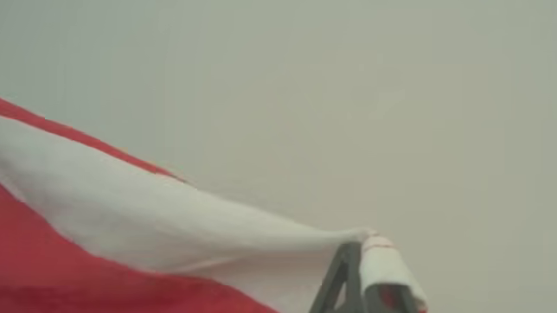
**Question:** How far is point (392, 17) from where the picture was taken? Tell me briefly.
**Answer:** The camera is separated from point (392, 17) by 36.3 cm.

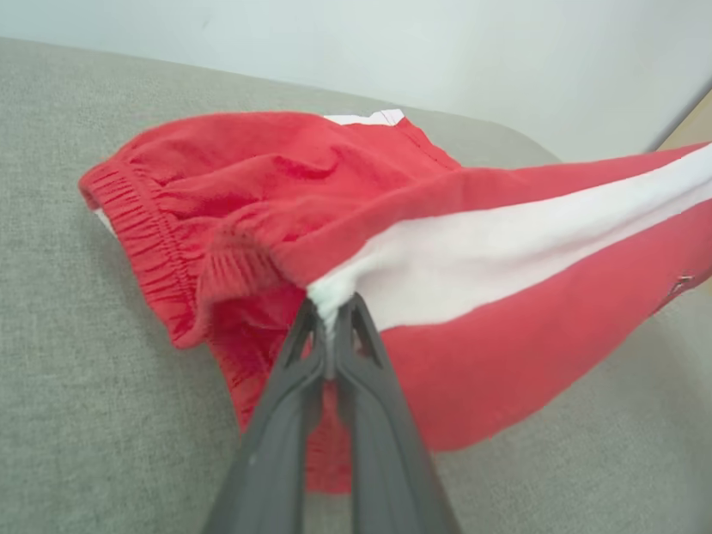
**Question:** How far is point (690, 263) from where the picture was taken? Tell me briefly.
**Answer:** The camera is separated from point (690, 263) by 21.9 cm.

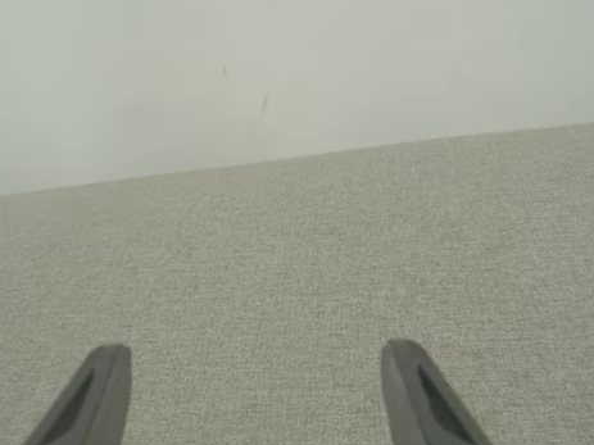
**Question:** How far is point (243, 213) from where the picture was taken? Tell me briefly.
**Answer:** The camera is separated from point (243, 213) by 39.6 cm.

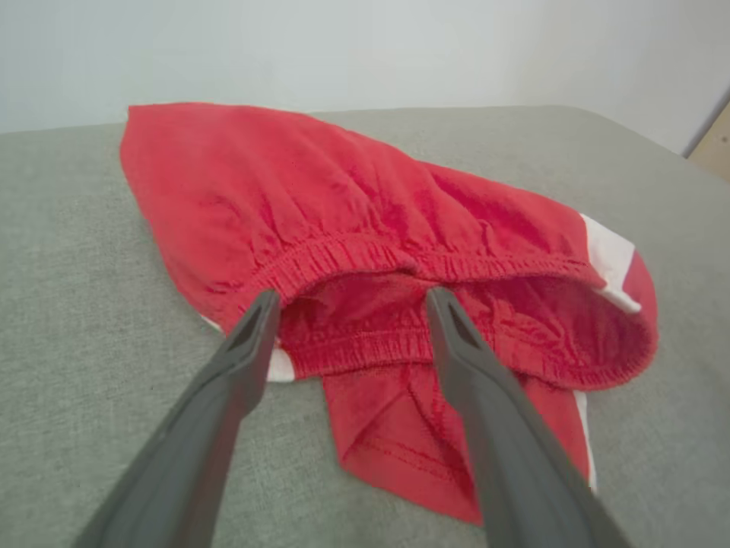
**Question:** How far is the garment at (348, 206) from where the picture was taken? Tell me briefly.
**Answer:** The camera is separated from the garment at (348, 206) by 15.7 cm.

